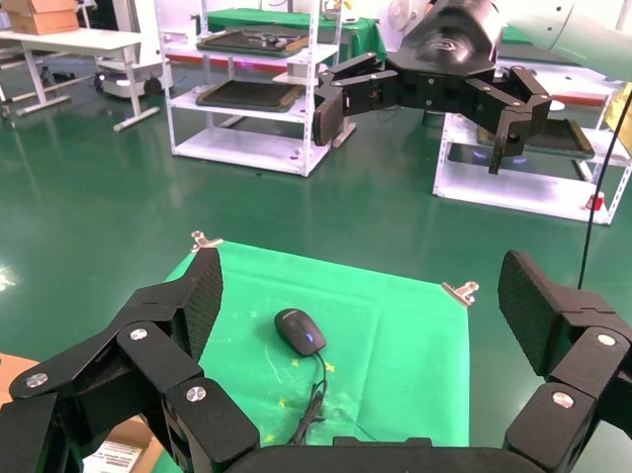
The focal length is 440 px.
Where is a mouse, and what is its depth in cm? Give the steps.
Position in the image: (298, 330)
Endpoints: (282, 310), (316, 352)
Span in pixels = sqrt((316 - 282)^2 + (352 - 310)^2) = 54 px
Physical span ≈ 8.9 cm
Distance from the camera = focal length * physical span / span in pixels = 440 * 8.9 / 54 = 72.5 cm
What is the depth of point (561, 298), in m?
0.124
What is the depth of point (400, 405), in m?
0.646
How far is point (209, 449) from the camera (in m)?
0.075
